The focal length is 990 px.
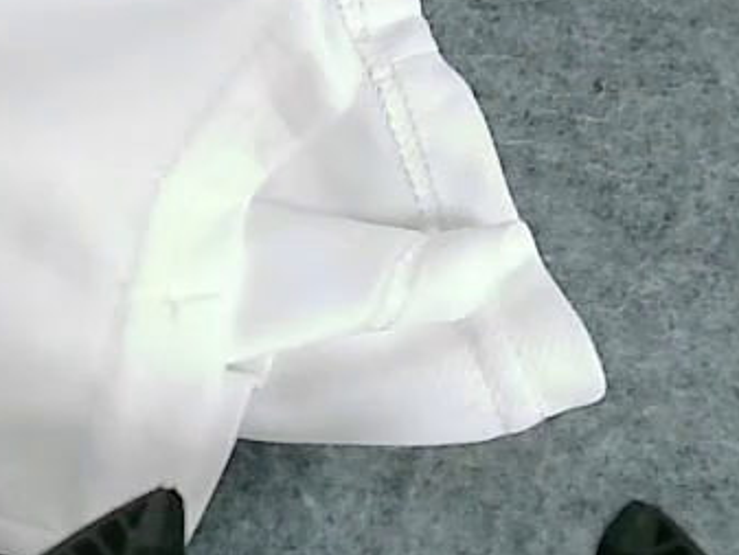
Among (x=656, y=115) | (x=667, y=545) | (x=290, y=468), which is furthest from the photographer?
(x=656, y=115)

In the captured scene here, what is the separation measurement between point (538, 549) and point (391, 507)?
0.028m

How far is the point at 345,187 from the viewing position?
19.3 cm

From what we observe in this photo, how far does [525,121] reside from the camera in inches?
8.55

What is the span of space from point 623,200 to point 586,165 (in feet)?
0.035

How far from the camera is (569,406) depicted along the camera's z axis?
0.191 m

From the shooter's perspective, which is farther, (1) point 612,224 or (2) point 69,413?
(1) point 612,224

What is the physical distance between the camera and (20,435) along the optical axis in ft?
0.432

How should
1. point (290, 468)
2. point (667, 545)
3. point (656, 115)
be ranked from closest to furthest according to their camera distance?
1. point (667, 545)
2. point (290, 468)
3. point (656, 115)

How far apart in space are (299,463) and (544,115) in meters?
0.093

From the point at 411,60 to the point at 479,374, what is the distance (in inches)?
2.62

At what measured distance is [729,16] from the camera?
0.236 m

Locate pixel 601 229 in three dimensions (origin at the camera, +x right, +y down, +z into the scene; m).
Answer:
(0.047, -0.010, 0.210)

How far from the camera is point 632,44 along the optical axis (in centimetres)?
22.9

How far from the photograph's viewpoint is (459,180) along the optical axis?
19.9 cm

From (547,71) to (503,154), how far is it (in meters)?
0.024

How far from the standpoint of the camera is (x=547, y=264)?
0.672ft

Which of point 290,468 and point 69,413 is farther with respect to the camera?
point 290,468

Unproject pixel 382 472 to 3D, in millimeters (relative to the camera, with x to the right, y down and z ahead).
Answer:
(2, 36, 183)

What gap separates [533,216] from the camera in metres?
0.209

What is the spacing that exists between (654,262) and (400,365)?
0.204 feet

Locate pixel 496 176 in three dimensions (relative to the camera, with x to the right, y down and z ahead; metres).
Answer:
(0.025, -0.020, 0.202)
